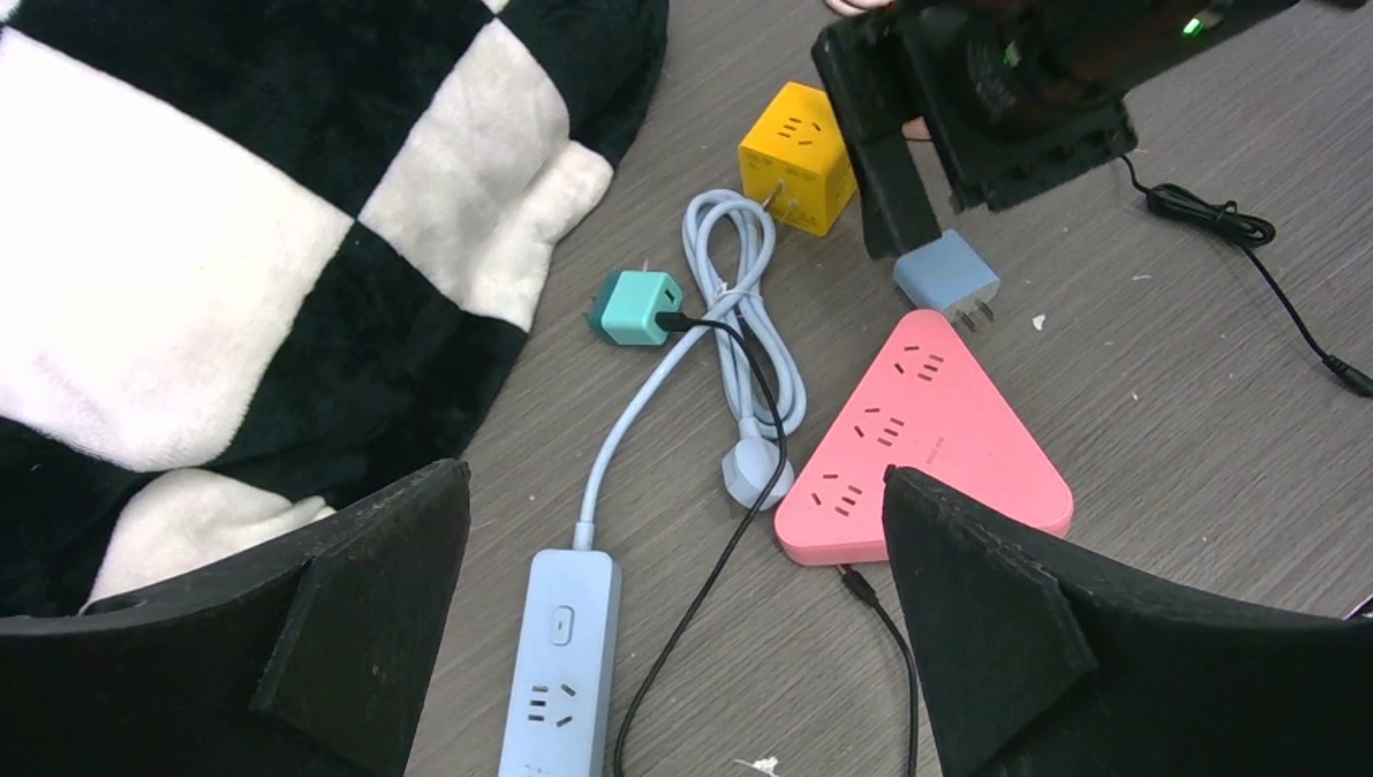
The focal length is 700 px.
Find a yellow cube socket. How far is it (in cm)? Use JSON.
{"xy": [799, 157], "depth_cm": 40.1}
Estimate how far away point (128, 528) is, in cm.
30.5
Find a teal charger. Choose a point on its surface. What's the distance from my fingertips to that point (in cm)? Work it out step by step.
Where the fingertips would meet: at (674, 476), depth ≈ 14.9 cm
Teal charger: at (635, 306), depth ≈ 40.9 cm
Forward = object depth - fingertip depth = 40.9 - 14.9 = 26.0 cm
Right of the fingertips ≈ -2.7 cm
Down from the fingertips ≈ -6.8 cm
Straight-line distance = sqrt(forward^2 + right^2 + down^2) = sqrt(26.0^2 + (-2.7)^2 + (-6.8)^2) = 27.0 cm
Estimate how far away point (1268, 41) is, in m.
0.45
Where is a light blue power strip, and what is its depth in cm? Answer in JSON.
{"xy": [559, 664], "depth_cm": 33.6}
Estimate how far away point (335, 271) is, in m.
0.35
